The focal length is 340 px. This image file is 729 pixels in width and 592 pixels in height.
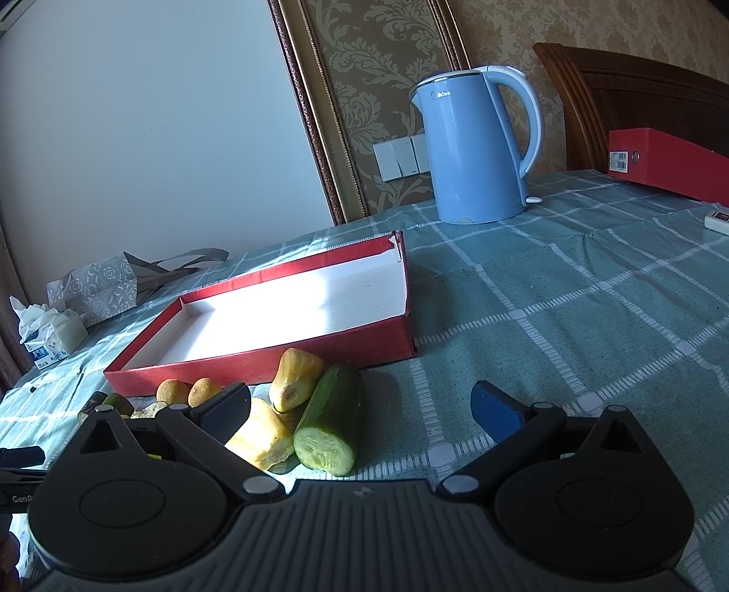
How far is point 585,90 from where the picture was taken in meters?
0.609

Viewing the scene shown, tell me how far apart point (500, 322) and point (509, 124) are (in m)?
0.346

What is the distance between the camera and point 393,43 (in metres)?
0.610

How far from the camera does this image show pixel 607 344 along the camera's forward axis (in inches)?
7.24

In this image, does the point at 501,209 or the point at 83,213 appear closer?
the point at 501,209

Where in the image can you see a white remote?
(718, 219)

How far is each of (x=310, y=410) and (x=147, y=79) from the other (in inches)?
38.67

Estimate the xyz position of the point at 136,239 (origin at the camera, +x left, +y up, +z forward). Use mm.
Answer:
(650, 183, 818)

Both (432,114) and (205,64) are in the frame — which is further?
(205,64)

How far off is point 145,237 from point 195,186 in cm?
22.6

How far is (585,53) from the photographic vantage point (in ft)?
1.981

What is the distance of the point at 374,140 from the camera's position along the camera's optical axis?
2.305 feet

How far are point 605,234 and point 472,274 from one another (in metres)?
0.176

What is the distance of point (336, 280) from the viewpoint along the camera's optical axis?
0.395 metres

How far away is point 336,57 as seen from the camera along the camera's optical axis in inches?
24.31

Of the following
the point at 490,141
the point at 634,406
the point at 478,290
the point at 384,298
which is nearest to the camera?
the point at 634,406

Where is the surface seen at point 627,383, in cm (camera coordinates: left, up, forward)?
(-15.4, -4.7, 15.0)

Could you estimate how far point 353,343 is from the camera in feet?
0.754
